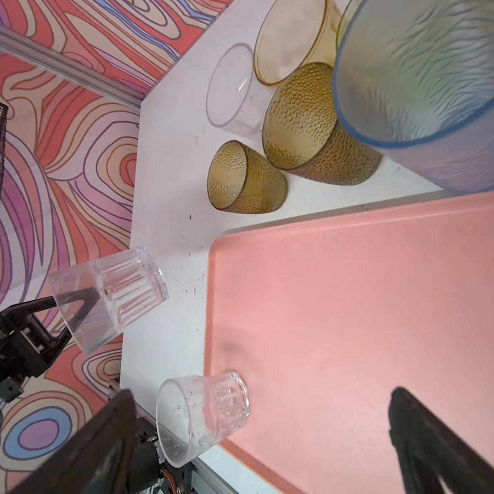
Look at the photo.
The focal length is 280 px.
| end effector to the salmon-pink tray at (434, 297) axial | 12.0 centimeters. |
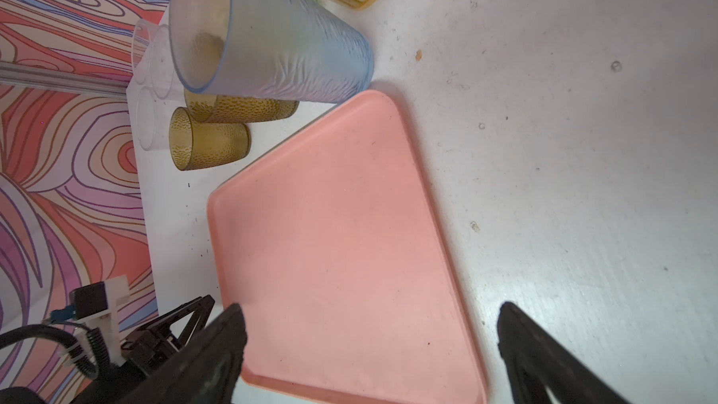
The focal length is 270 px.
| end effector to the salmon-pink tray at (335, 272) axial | 14.9 centimeters. |
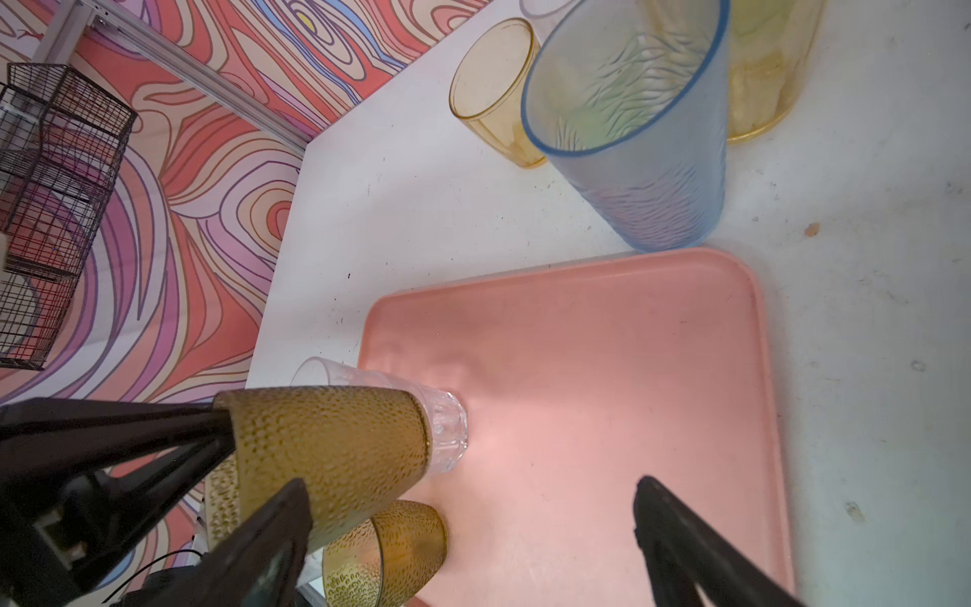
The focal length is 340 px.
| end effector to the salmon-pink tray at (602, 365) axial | 14.3 centimeters. |
